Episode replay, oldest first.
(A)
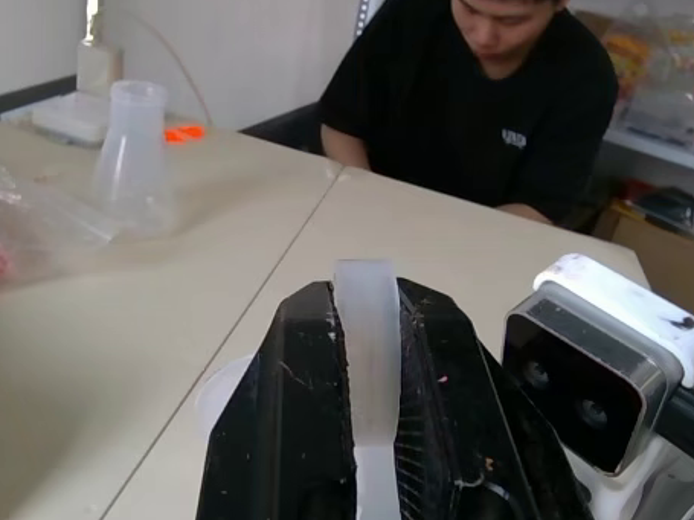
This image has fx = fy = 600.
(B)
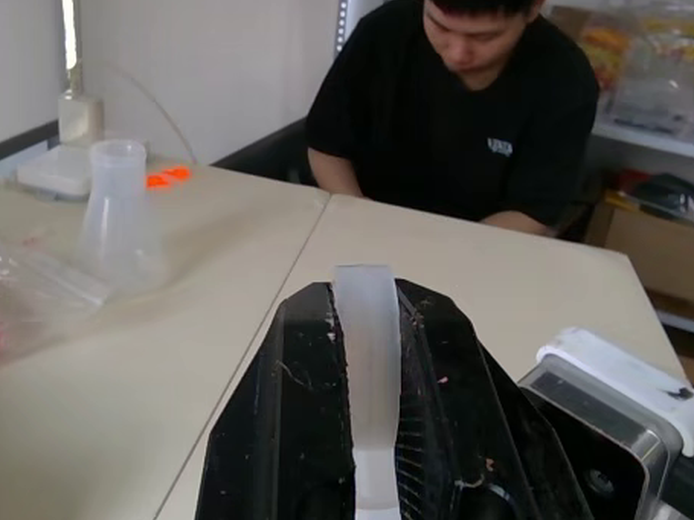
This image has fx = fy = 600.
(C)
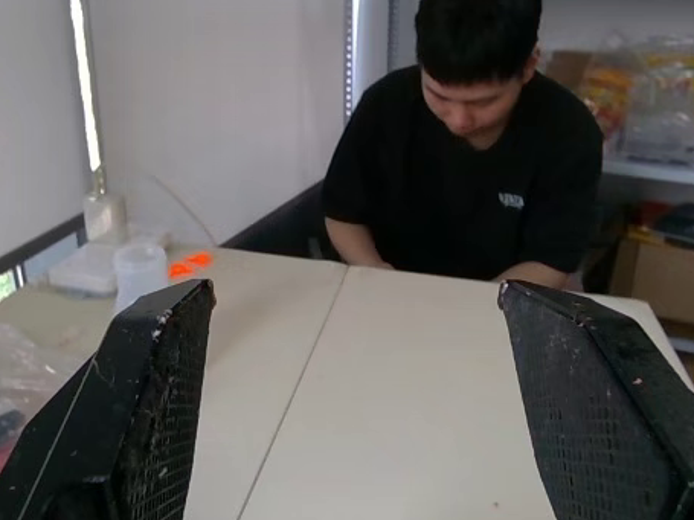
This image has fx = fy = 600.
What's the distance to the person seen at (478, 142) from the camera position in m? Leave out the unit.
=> 1.012
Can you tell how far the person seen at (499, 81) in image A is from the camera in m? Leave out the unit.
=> 0.988
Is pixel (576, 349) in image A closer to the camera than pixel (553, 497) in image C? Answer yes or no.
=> no
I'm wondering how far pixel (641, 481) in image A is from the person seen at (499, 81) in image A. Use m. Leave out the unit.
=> 0.898
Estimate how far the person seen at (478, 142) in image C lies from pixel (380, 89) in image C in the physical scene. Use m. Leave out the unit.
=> 0.196
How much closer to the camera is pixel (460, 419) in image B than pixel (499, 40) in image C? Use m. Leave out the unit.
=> 0.762
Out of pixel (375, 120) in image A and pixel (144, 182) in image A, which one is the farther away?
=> pixel (375, 120) in image A
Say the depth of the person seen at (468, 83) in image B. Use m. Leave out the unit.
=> 0.979
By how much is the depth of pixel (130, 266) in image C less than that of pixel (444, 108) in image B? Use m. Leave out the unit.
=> 0.477
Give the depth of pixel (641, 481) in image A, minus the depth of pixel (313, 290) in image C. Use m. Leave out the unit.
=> -0.598
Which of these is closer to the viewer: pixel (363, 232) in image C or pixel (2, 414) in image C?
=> pixel (2, 414) in image C
